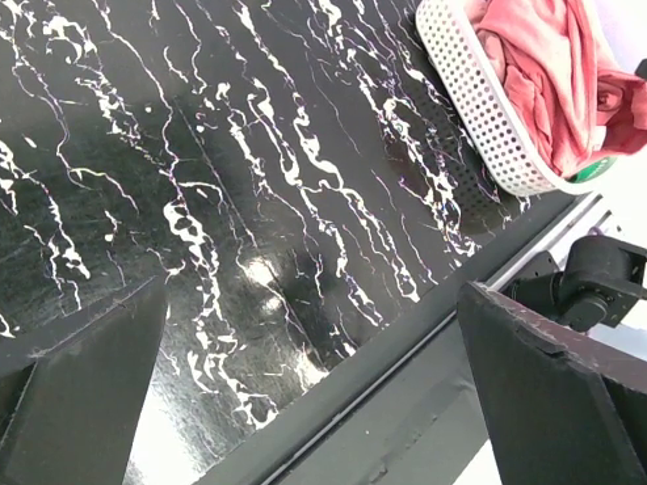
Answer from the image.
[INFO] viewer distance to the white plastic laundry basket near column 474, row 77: 24.7 inches
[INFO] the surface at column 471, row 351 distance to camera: 5.6 inches
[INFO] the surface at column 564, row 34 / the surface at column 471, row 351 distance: 22.4 inches
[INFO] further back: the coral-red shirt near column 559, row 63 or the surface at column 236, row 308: the coral-red shirt near column 559, row 63
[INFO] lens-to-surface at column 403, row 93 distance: 25.3 inches
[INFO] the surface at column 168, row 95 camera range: 18.4 inches
